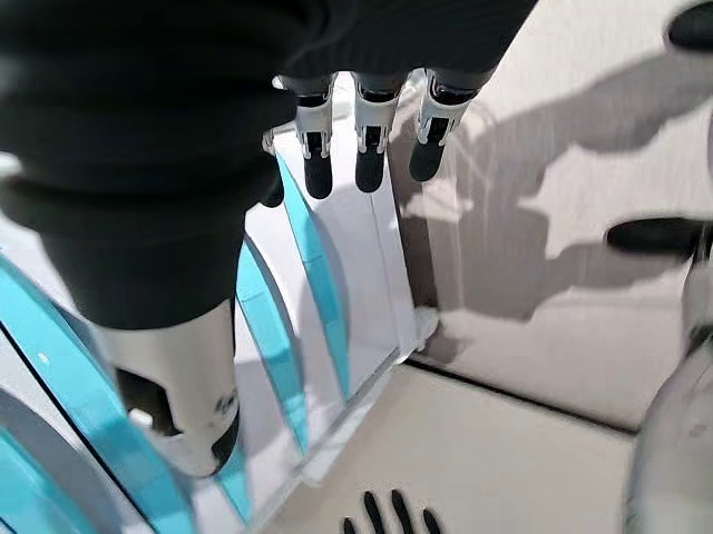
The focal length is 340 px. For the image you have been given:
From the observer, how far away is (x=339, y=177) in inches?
21.43

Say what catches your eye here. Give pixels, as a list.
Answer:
- blue drawer fronts (314,279)

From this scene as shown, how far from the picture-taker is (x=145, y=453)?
380 mm

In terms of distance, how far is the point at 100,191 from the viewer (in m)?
0.045

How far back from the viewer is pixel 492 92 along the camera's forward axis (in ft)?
2.109

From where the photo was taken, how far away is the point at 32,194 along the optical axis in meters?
0.044

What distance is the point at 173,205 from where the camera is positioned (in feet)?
0.161
